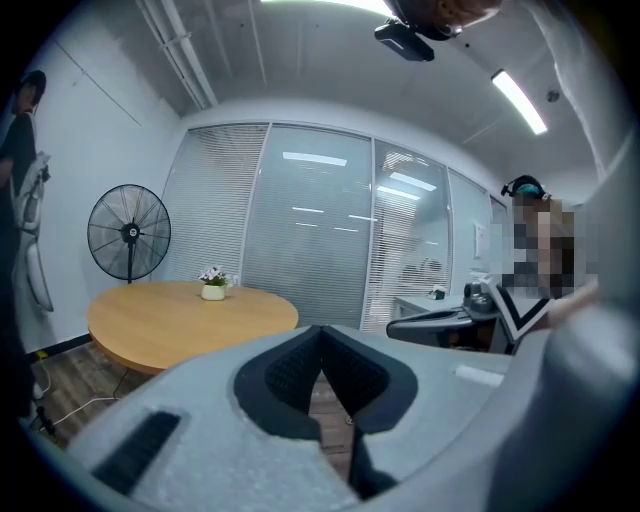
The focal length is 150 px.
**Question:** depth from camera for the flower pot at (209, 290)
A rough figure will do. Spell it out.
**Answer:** sixty-six centimetres

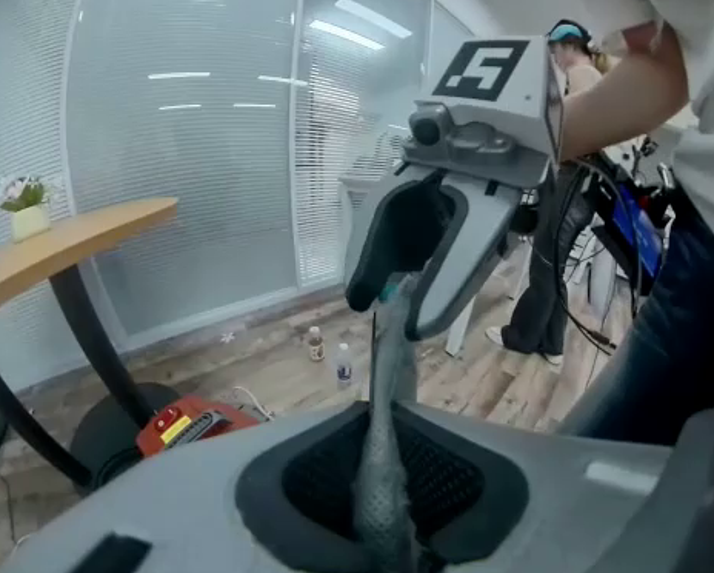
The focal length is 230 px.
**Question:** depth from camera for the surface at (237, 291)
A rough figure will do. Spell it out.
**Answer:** one hundred thirty centimetres

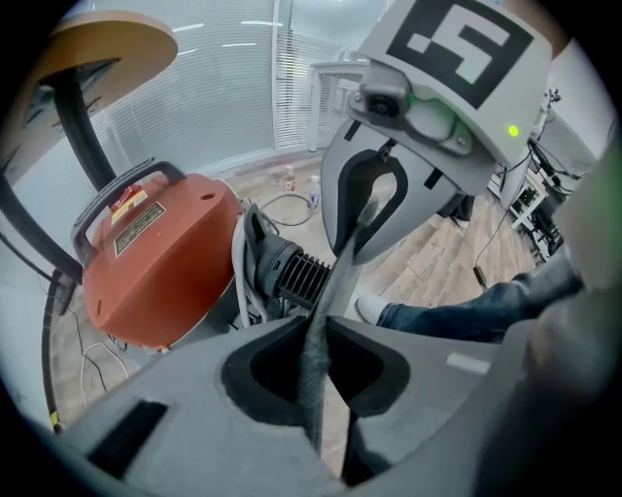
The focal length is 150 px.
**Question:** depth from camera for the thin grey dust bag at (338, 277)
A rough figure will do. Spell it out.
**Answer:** eleven centimetres

